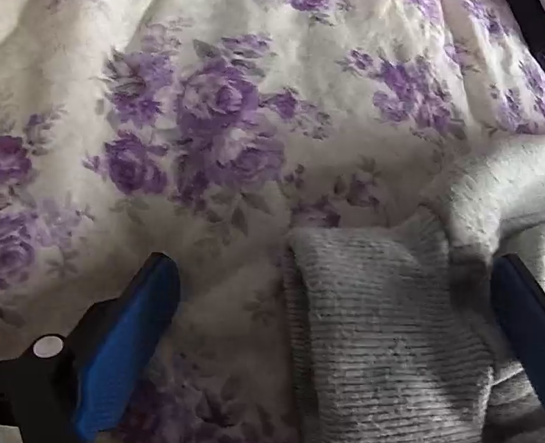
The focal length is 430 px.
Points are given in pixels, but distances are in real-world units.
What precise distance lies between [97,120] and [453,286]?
0.112 metres

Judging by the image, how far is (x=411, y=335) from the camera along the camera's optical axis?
0.100 meters

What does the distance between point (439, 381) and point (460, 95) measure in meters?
0.148

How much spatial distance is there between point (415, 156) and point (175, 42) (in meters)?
0.097

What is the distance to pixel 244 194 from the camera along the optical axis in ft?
0.409

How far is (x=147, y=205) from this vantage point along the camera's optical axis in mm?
114

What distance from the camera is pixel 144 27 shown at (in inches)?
5.26

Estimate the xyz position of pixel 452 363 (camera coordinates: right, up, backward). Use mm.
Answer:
(43, -37, -96)

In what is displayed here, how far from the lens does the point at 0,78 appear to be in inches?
4.08

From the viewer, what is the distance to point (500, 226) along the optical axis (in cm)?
12.6

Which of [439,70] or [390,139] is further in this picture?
[439,70]

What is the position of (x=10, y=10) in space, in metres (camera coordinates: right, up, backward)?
(-0.092, 0.065, -0.111)

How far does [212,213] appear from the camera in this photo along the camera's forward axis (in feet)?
0.393

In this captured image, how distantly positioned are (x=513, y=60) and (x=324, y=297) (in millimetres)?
246

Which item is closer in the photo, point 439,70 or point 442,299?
point 442,299

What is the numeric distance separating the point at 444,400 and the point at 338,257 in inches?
1.79

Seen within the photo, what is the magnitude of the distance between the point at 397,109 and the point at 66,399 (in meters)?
0.147

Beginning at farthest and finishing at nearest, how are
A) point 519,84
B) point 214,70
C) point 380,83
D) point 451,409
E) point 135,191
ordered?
point 519,84 → point 380,83 → point 214,70 → point 135,191 → point 451,409

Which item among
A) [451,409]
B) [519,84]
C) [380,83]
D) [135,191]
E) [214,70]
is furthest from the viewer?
[519,84]

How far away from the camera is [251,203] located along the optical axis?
0.124 m

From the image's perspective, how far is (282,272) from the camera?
119mm

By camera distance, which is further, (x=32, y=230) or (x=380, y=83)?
(x=380, y=83)

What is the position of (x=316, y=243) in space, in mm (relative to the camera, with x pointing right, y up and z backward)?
(11, -6, -109)
